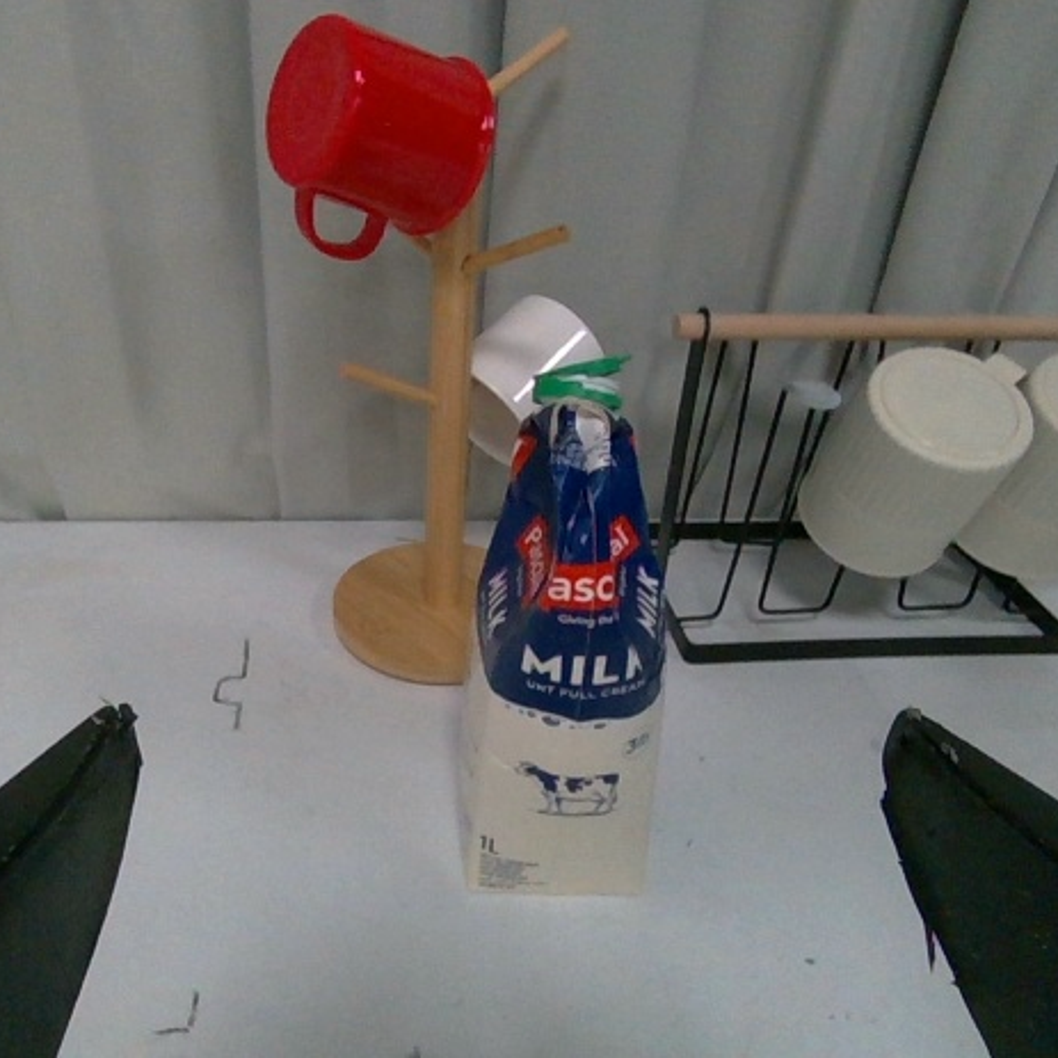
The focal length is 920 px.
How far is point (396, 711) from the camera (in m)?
0.469
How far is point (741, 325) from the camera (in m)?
0.469
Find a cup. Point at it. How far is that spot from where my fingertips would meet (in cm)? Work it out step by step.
Where the fingertips would meet: pixel (491, 716), depth ~ 10.2 cm
Cup: pixel (378, 126), depth ~ 33.7 cm
Forward = object depth - fingertip depth = 33.7 - 10.2 = 23.5 cm
Right of the fingertips ~ -2.1 cm
Down from the fingertips ~ -16.9 cm
Total distance = sqrt(forward**2 + right**2 + down**2) = sqrt(23.5**2 + (-2.1)**2 + (-16.9)**2) = 29.0 cm
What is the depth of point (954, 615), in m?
0.538
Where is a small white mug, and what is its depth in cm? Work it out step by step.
Pixel: (540, 337)
Opposite edges: (469, 427), (570, 311)
Size in pixels = sqrt((570 - 469)**2 + (427 - 311)**2) = 154 px
True size ~ 7.9 cm
Distance from the camera = focal length * true size / size in pixels = 920 * 7.9 / 154 = 47.2 cm
